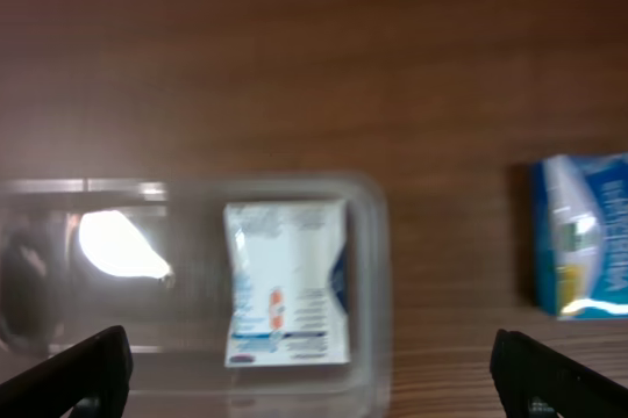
How far ahead of the fingertips, in the direction they point, is the container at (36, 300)?

17.1 centimeters

Horizontal alignment with the container requires moving which way, left or right?

left

